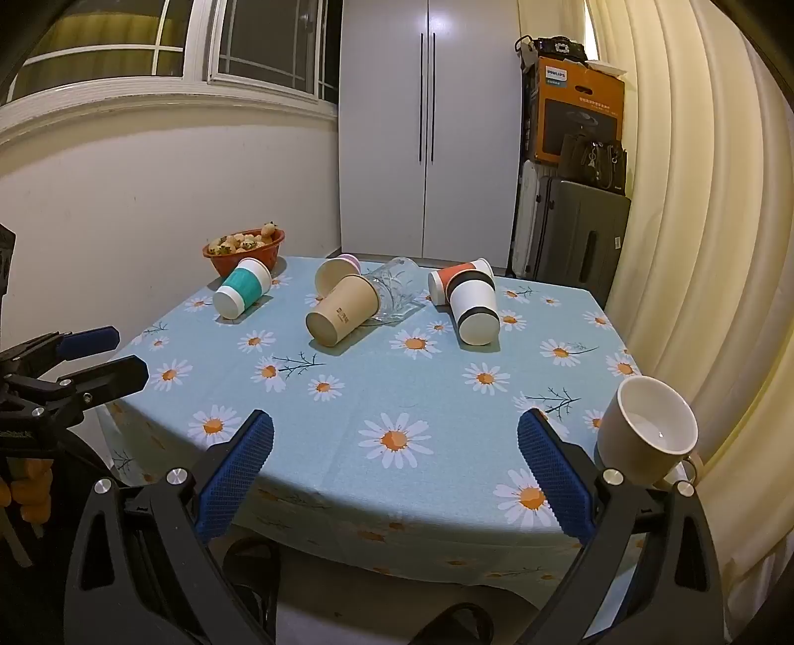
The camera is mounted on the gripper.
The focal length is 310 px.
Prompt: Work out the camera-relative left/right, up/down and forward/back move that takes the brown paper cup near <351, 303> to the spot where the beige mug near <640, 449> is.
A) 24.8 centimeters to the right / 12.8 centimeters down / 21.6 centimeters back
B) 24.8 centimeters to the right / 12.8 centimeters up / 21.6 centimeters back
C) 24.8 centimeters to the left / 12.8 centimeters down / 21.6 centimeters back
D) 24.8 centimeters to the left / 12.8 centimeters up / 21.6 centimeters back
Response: A) 24.8 centimeters to the right / 12.8 centimeters down / 21.6 centimeters back

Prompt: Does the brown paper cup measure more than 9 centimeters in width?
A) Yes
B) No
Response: B) No

